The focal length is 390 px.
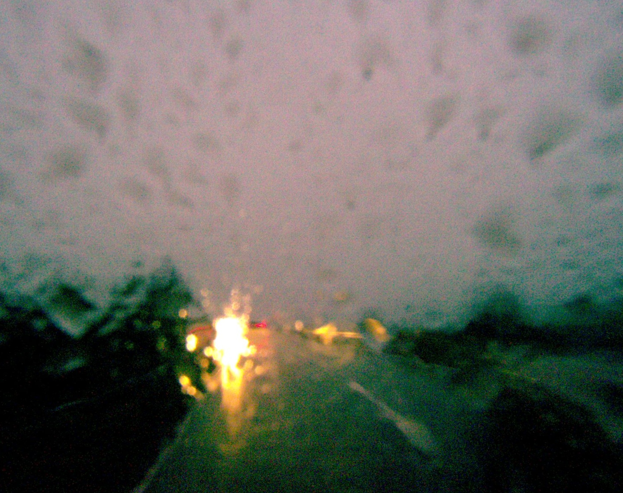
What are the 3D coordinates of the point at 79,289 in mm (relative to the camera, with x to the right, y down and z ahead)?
(-10732, 1888, 17036)

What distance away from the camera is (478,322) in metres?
22.9

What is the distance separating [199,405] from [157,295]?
64.4ft

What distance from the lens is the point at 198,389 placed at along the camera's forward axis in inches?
368

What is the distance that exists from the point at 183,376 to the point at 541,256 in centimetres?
1061

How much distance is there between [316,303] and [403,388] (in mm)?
6954

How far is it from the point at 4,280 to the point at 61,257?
15.9 ft

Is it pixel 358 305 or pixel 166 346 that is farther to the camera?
pixel 166 346

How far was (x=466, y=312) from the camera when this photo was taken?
81.5 feet

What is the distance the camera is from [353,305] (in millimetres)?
2973

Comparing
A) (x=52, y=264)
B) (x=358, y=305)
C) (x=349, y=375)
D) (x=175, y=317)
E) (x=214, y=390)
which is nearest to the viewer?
(x=358, y=305)

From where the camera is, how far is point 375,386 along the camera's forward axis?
9231 millimetres

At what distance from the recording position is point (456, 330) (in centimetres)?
2433

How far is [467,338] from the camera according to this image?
24777 millimetres

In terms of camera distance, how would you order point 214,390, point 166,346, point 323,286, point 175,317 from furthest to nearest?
point 175,317
point 166,346
point 214,390
point 323,286

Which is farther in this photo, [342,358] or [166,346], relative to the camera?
[166,346]

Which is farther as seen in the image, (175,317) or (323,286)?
(175,317)

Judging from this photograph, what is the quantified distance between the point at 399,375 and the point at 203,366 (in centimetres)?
774

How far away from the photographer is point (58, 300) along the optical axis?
51.6 feet

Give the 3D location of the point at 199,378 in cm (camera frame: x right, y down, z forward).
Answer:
(-347, 405, 1132)

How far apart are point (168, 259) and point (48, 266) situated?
631 inches

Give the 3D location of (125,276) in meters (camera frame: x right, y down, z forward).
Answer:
(-17.43, 2.71, 35.06)

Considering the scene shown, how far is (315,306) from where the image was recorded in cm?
323
